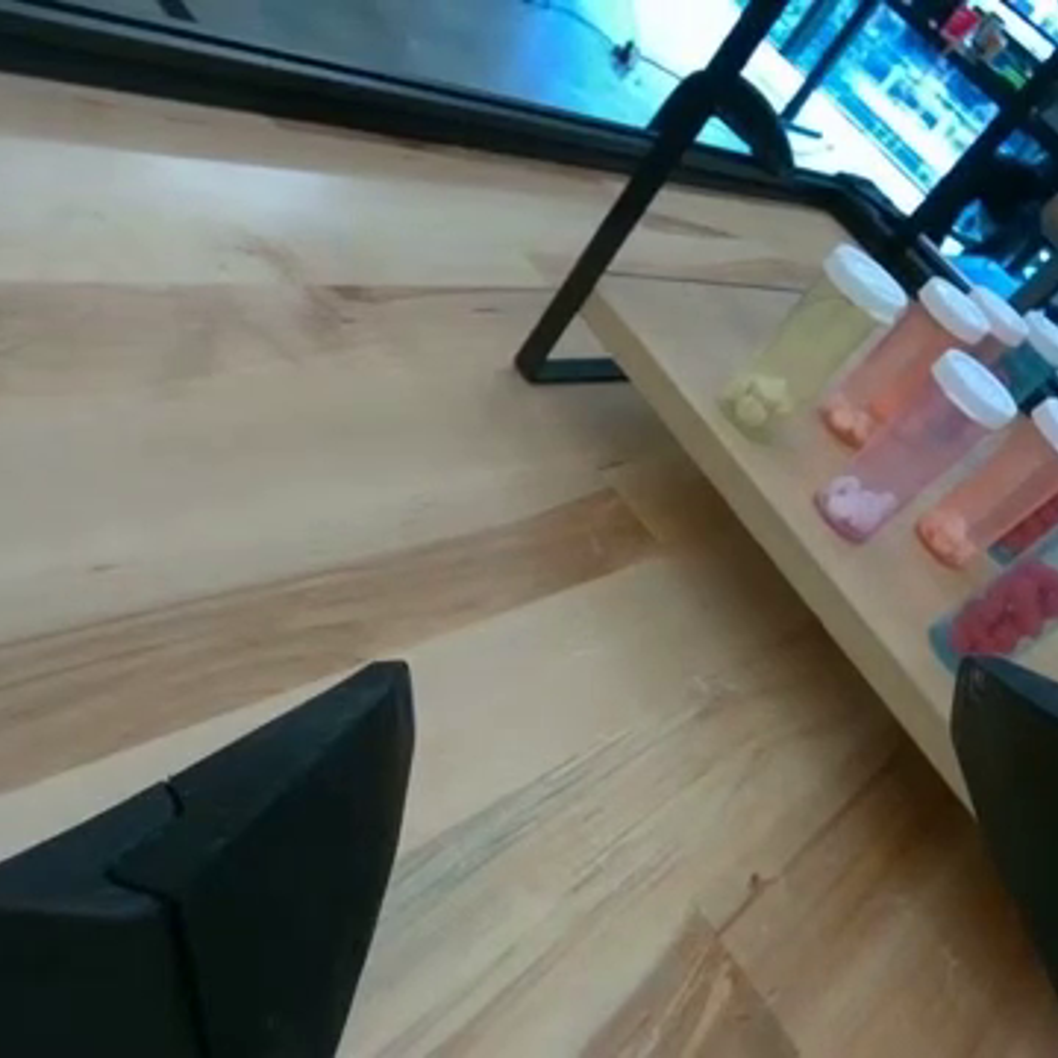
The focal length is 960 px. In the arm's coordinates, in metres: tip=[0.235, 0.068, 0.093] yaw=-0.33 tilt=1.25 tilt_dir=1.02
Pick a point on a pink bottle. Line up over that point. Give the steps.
Pink bottle: pixel (956, 409)
Going straight down, the gripper lands at: (320, 1013)
Error right in the image ≈ 0.114 m
Error up in the image ≈ 0.156 m
Image right, in the arm's axes = (cos(yaw), sin(yaw)) = (cos(-0.33), sin(-0.33)) = (0.946, -0.324)
Image up, in the arm's axes = (-sin(yaw), cos(yaw)) = (0.324, 0.946)
Move = error right × image right + error up × image up = 0.114 × (0.946, -0.324) + 0.156 × (0.324, 0.946) = (0.158, 0.111) m
New position = tip + move = (0.235, 0.068) + (0.158, 0.111) = (0.393, 0.179) m
Length of the move = √(0.158² + 0.111²) = 0.193 m
Lined up to begin with (within 0.02 m)? 0.193 ≥ 0.02, so no
